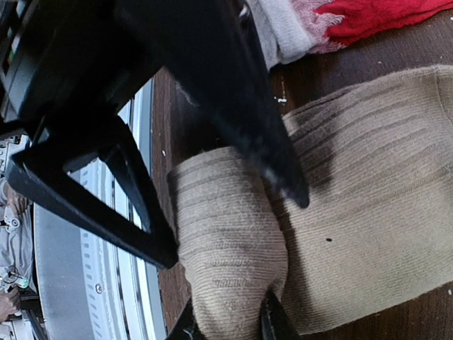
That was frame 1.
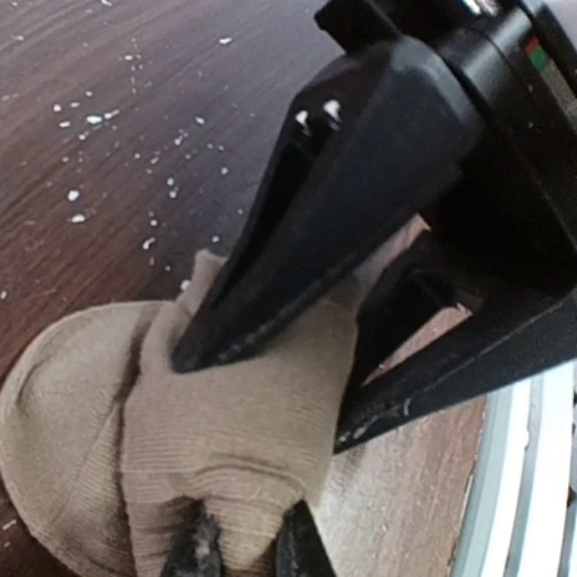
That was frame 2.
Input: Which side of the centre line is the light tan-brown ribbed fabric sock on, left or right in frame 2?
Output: Left
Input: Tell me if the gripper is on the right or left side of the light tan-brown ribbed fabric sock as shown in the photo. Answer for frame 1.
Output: Left
